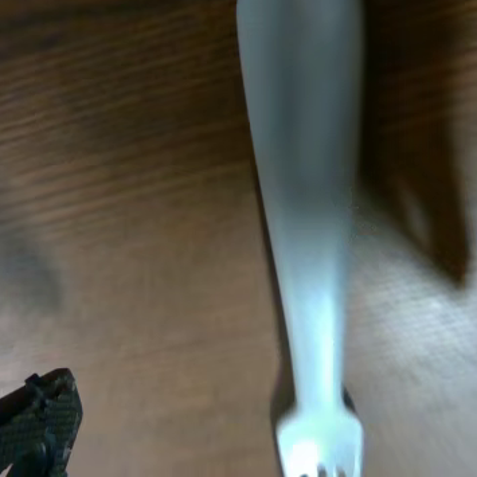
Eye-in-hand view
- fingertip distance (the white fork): 7 cm
